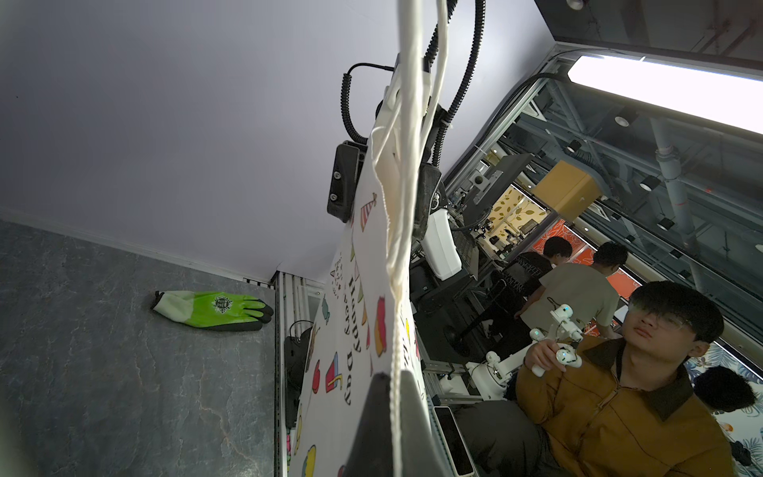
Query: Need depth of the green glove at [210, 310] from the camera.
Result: The depth is 58.4 centimetres.
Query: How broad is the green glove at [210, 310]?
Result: That'd be about 8.0 centimetres.
